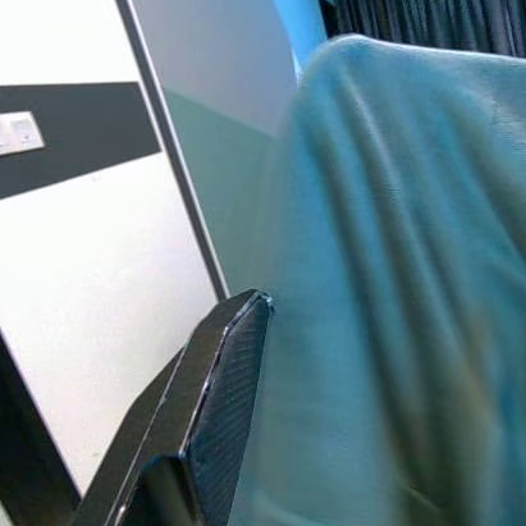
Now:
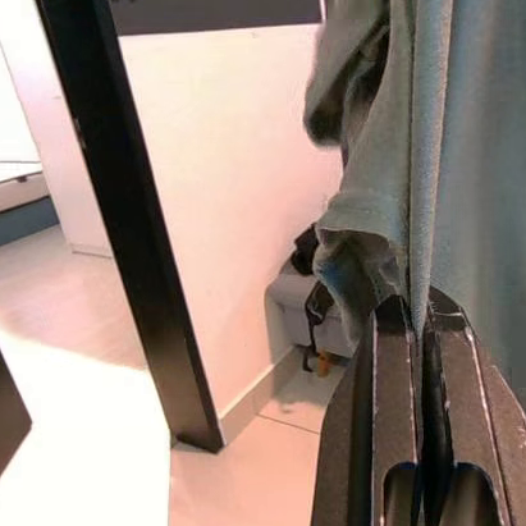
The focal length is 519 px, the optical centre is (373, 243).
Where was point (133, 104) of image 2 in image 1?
out of view
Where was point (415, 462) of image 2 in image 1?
on the gripper
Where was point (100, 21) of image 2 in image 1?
out of view
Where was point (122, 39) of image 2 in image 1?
out of view
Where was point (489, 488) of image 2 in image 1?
on the gripper
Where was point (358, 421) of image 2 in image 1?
on the gripper
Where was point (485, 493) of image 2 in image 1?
on the gripper
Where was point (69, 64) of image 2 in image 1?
out of view
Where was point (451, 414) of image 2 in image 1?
on the gripper
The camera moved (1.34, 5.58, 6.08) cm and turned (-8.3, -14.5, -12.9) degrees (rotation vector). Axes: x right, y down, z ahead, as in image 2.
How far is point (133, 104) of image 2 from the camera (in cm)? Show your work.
Same point in image 1: out of view, so can't triangulate
Depth ≈ 93.1 cm
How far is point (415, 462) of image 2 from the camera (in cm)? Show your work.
Same point in image 1: it moves with the camera, so can't triangulate
Depth ≈ 6.7 cm
